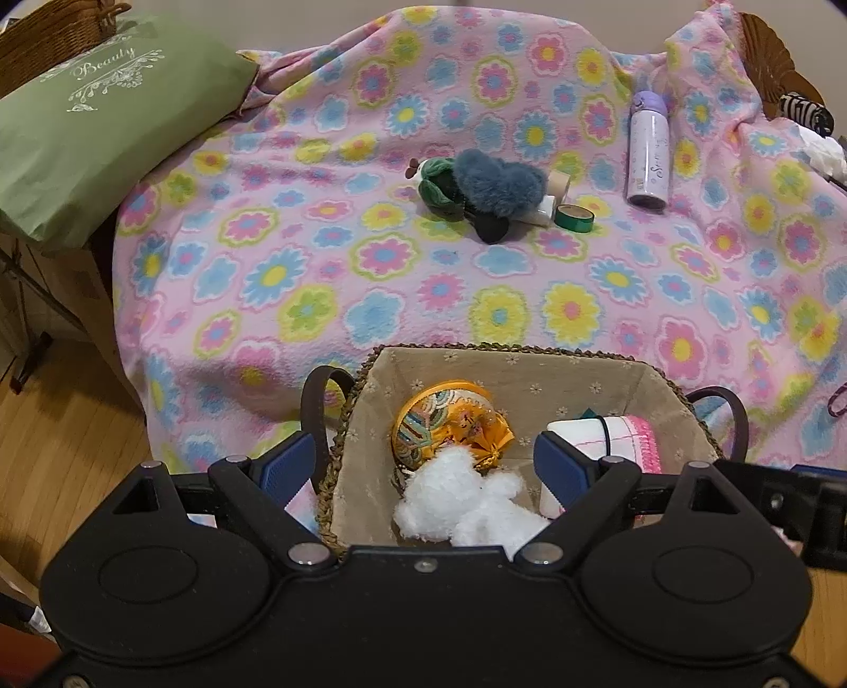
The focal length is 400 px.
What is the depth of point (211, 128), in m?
0.471
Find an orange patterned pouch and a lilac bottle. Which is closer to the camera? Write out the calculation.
Orange patterned pouch: at (450, 424), depth ≈ 25.8 cm
Lilac bottle: at (649, 151), depth ≈ 45.6 cm
Depths: 25.8 < 45.6
Answer: orange patterned pouch
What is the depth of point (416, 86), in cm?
49.5
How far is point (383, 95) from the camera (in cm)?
50.2
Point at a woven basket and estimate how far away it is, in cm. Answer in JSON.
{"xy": [535, 365], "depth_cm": 29.4}
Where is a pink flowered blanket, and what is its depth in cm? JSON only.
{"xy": [329, 275], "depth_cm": 34.4}
